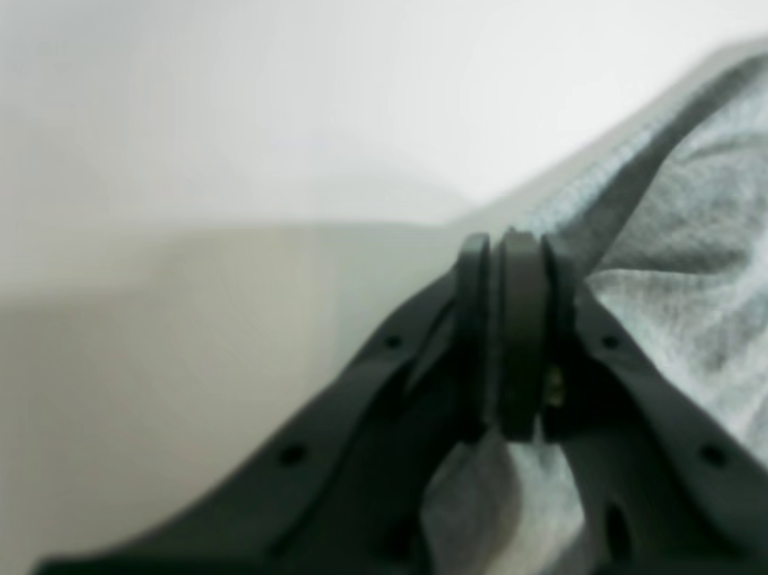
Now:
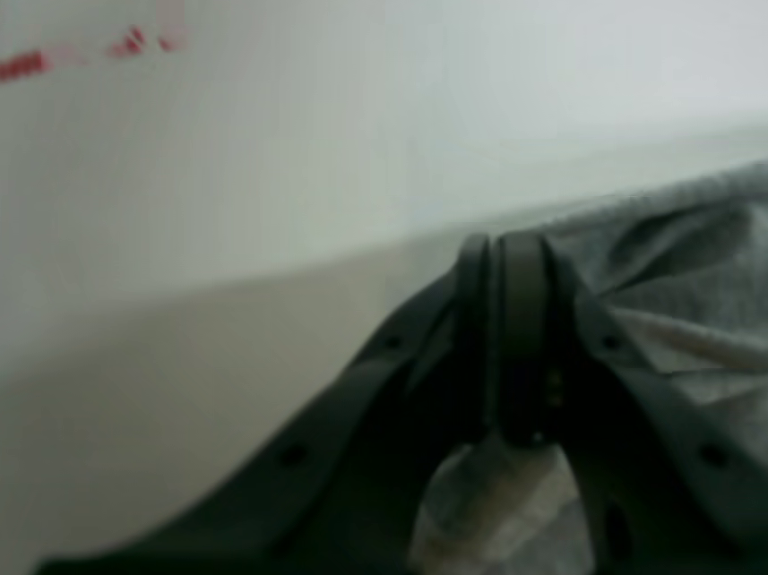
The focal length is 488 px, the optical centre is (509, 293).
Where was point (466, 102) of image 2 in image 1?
[362, 252]
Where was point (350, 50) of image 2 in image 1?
[182, 136]
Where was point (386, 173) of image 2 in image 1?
[218, 341]
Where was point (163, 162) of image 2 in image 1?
out of view
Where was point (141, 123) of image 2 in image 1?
out of view
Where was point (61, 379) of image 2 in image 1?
out of view
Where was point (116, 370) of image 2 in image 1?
out of view
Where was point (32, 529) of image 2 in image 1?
out of view
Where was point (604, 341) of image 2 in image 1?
on the gripper
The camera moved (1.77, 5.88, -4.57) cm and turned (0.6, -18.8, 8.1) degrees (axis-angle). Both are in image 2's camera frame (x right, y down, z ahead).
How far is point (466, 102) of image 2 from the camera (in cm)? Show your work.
Same point in image 1: (362, 252)
Lens distortion: small
With the camera's turn undone = (362, 252) rotated by (-0.6, 18.8, -8.1) degrees = (522, 268)
Shift in y = 268 - 102 = 166 px
Pixels from centre = 268 - 293 = -25 px
Depth = (focal length * move down - pixels from centre * move ahead) / shift = (488 * 5.88 - (-25) * (-4.57)) / 166 = (2869.44 - 114.25) / 166 = 2755.19 / 166 = 16.6 cm
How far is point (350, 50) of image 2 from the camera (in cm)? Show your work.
Same point in image 1: (182, 136)
Lens distortion: small
With the camera's turn undone = (182, 136) rotated by (-0.6, 18.8, -8.1) degrees = (363, 194)
Shift in y = 194 - 50 = 144 px
Pixels from centre = 194 - 293 = -99 px
Depth = (focal length * move down - pixels from centre * move ahead) / shift = (488 * 5.88 - (-99) * (-4.57)) / 144 = (2869.44 - 452.43) / 144 = 2417.01 / 144 = 16.8 cm
